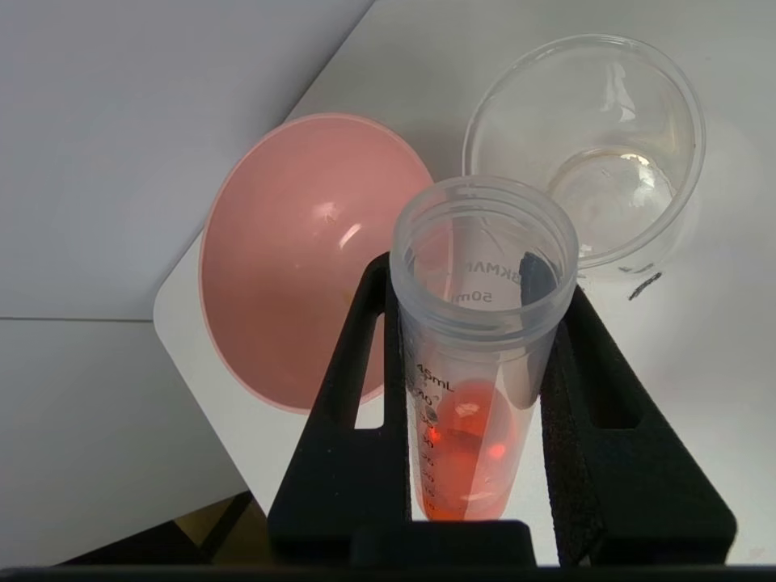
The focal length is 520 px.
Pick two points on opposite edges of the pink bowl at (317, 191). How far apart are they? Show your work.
True span ≈ 14.6 cm
Opposite edges: (228, 367), (362, 118)
Span in pixels = √((362 − 228)² + (367 − 118)²) = 283 px
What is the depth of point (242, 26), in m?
0.296
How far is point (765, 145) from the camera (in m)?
0.247
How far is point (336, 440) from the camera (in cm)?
7.7
